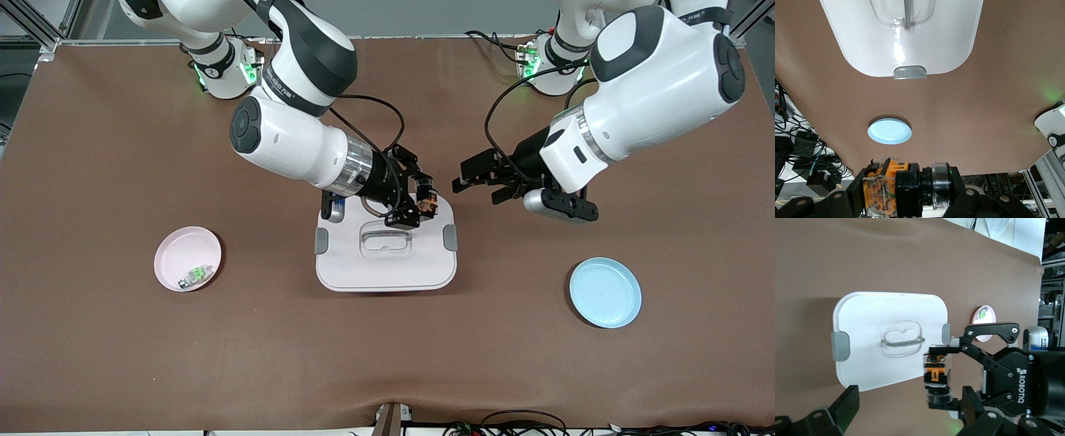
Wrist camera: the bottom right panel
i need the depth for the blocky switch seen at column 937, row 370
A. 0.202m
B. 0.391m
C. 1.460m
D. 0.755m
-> A
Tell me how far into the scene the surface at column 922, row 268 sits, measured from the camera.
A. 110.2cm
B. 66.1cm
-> B
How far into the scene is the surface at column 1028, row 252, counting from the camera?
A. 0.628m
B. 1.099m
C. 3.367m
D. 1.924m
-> B
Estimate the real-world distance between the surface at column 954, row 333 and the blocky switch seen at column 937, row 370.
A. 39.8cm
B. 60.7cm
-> B
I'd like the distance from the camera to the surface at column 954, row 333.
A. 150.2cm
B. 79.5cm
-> B
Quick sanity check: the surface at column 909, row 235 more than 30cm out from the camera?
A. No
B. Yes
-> B
